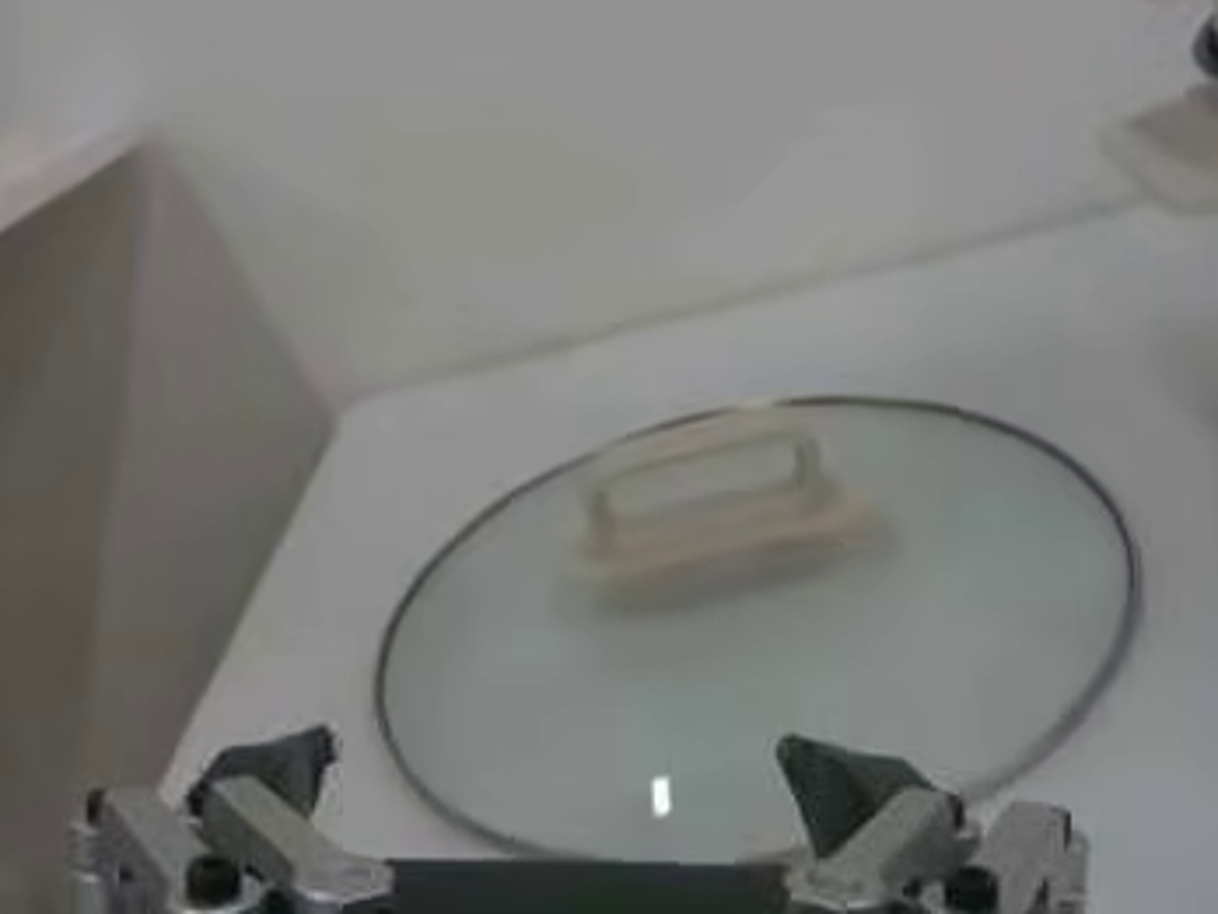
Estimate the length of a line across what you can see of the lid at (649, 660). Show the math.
Physical size ≈ 27.0 cm
Opposite edges: (386, 736), (1123, 526)
Size in the image = sqrt((1123 - 386)^2 + (736 - 526)^2) = 766 px
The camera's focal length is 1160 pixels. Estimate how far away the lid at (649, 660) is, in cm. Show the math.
Distance = focal length * physical size / size in the image = 1160 * 27.0 / 766 = 40.9 cm
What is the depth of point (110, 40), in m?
0.65
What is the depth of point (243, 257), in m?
0.70
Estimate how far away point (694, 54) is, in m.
0.62
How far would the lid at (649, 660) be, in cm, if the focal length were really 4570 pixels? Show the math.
Distance = focal length * physical size / size in the image = 4570 * 27.0 / 766 = 161.1 cm
